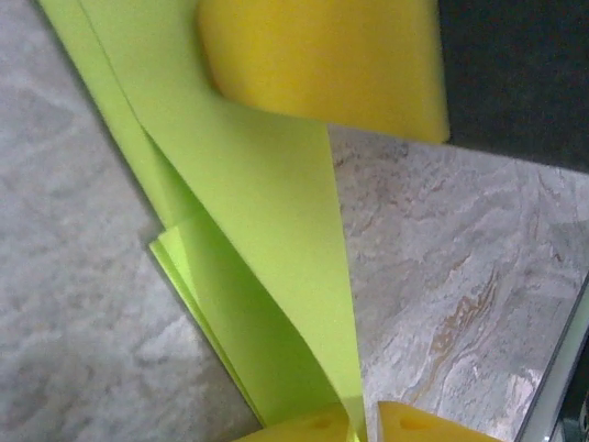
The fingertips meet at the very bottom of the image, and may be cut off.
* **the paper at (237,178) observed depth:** 7.5 centimetres
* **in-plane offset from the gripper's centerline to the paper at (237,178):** left: 2.2 centimetres, then up: 5.3 centimetres
